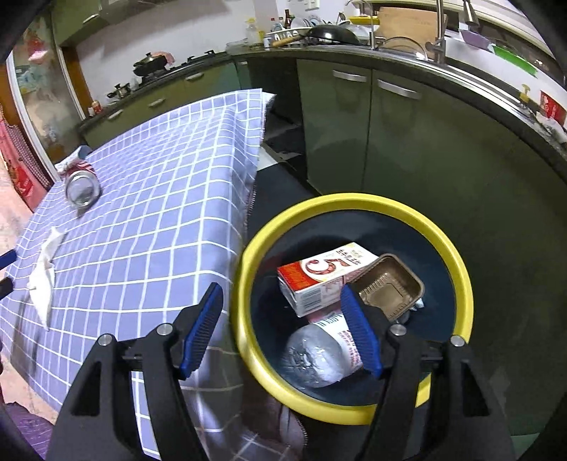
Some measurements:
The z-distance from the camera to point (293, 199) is 1.171 meters.
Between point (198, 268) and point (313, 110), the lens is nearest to point (198, 268).
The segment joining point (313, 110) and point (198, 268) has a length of 0.827 meters.
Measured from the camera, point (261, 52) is 0.823 meters away.
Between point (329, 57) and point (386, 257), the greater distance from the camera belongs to point (329, 57).
